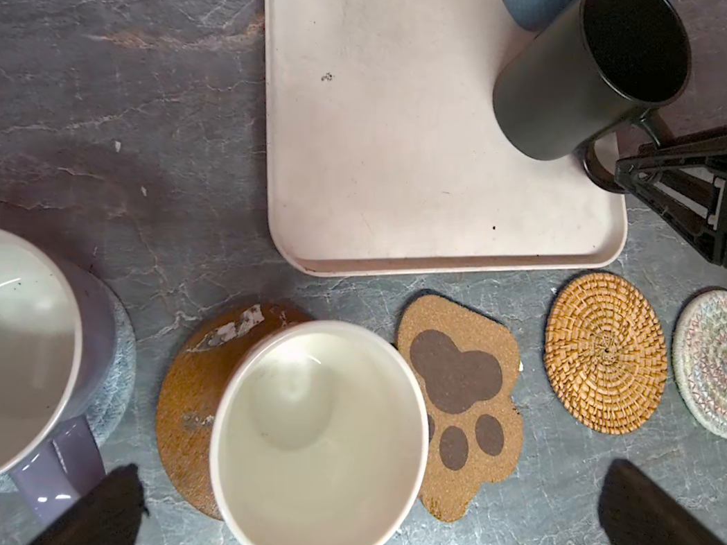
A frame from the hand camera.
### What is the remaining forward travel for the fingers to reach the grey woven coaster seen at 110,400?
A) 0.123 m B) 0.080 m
A) 0.123 m

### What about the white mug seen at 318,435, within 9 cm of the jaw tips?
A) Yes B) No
B) No

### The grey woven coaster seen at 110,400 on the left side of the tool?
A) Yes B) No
A) Yes

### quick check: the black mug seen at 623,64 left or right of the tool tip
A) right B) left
A) right

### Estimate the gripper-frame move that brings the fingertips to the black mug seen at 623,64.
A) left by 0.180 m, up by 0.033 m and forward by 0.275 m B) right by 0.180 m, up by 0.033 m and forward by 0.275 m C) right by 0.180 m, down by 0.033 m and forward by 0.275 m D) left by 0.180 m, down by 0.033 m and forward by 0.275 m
B) right by 0.180 m, up by 0.033 m and forward by 0.275 m

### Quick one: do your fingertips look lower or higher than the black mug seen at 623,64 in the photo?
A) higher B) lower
B) lower

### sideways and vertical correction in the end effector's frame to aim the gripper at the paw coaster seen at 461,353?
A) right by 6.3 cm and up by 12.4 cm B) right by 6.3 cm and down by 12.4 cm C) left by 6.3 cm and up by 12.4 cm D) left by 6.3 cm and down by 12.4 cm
B) right by 6.3 cm and down by 12.4 cm

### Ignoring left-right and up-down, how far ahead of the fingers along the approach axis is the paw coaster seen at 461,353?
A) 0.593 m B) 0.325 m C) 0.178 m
C) 0.178 m

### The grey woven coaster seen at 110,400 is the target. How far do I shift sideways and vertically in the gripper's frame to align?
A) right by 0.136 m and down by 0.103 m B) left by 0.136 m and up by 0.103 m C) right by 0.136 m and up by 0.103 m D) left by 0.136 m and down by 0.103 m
D) left by 0.136 m and down by 0.103 m

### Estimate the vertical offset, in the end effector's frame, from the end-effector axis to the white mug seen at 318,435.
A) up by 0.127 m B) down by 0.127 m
B) down by 0.127 m

